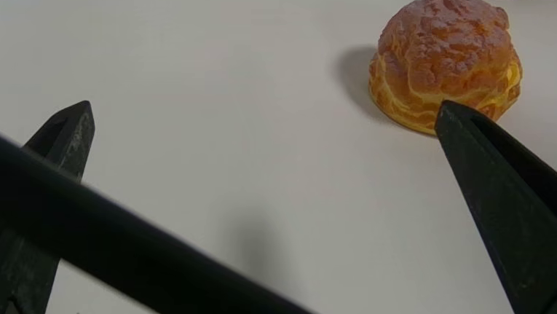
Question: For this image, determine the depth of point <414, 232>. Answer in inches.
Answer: Depth: 8.3 in.

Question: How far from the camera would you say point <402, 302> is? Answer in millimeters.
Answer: 187 mm or so.

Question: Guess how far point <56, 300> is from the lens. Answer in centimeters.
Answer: Depth: 16.8 cm.

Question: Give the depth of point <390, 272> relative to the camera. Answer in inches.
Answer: I'd estimate 7.7 in.

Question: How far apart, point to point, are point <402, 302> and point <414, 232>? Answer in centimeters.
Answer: They're about 3.4 cm apart.

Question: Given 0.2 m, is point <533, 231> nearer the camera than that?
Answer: yep

